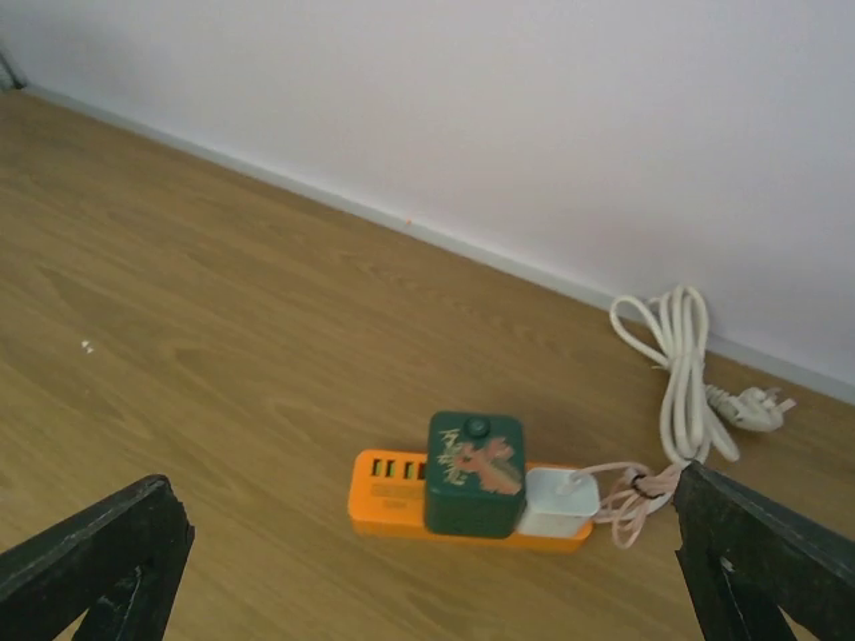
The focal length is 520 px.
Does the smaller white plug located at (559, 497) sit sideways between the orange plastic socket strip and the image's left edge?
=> no
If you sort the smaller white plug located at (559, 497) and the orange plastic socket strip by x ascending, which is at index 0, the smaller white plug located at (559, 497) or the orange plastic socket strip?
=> the orange plastic socket strip
